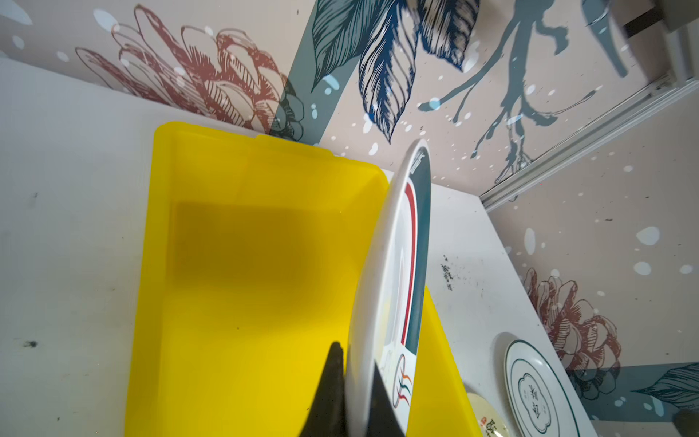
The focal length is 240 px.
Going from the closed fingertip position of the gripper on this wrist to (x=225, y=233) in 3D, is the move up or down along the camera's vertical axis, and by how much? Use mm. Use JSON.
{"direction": "up", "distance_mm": 31}

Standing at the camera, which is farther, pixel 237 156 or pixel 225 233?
pixel 225 233

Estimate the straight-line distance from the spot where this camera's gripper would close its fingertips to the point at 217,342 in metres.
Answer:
0.179

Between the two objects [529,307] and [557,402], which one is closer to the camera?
[557,402]

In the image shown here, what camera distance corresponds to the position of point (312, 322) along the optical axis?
26.8cm

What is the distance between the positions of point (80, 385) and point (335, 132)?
15.78 inches

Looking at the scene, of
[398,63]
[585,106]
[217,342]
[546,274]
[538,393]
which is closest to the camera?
[217,342]

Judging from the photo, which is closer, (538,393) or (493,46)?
(493,46)

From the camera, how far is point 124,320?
201mm

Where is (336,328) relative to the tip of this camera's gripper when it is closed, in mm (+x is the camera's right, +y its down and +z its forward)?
(-12, 72, 186)

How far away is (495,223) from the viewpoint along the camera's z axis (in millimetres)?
733

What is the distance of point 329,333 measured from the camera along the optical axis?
10.74 inches

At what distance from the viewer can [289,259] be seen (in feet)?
0.951

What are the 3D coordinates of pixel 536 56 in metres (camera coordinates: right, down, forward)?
(0.308, -0.239, 0.400)

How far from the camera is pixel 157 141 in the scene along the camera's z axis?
19.2cm

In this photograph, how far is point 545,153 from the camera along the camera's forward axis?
619 mm

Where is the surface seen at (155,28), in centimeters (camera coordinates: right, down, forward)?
(-21.2, -19.0, 27.0)

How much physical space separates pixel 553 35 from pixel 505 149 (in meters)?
0.247

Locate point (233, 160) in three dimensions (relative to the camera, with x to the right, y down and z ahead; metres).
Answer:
(-0.112, -0.049, 0.240)

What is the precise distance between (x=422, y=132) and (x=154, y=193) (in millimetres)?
448

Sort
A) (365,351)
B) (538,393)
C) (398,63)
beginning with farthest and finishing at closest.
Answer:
(538,393) > (398,63) > (365,351)

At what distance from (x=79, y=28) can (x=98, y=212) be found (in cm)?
18.8

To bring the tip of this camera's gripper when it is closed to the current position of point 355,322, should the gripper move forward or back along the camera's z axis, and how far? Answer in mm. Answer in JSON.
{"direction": "back", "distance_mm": 17}

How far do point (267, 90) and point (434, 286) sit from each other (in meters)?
0.395

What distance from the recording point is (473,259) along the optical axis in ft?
1.744

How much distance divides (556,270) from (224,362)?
724 mm

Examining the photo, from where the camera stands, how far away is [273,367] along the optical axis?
0.757 feet
